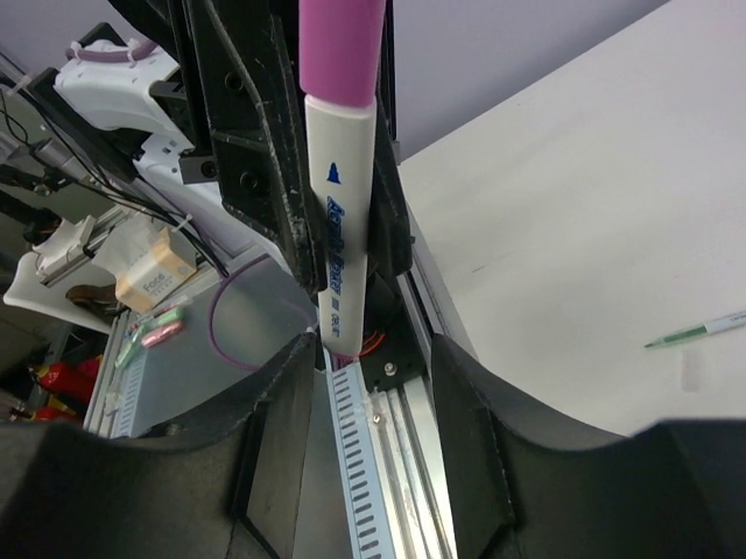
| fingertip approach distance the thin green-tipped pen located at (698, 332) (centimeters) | 13 |
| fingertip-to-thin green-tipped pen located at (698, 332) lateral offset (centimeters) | right: 27 |
